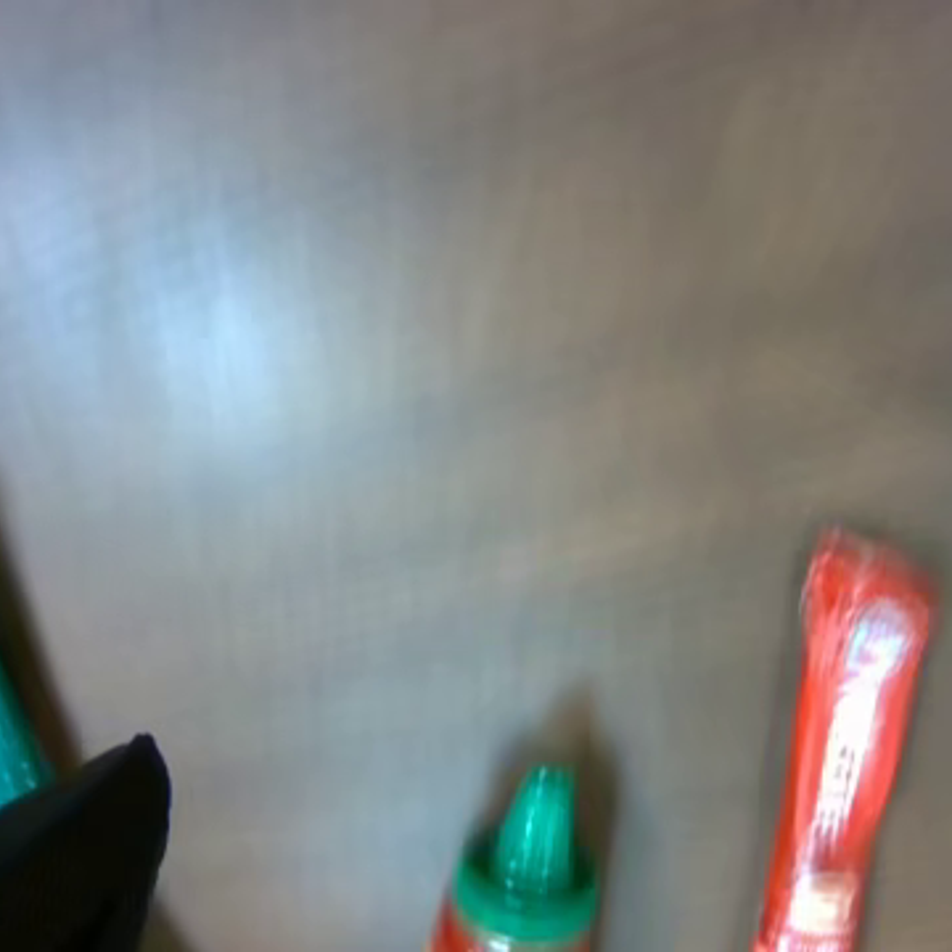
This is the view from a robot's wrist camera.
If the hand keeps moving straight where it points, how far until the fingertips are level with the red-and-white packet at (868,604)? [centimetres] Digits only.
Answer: 10.6
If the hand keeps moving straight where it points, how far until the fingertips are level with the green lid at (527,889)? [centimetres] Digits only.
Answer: 10.4
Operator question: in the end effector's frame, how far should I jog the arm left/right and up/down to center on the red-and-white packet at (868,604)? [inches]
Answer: right 2.7 and down 1.8
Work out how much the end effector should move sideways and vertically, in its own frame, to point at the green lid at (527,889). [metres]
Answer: left 0.016 and down 0.142
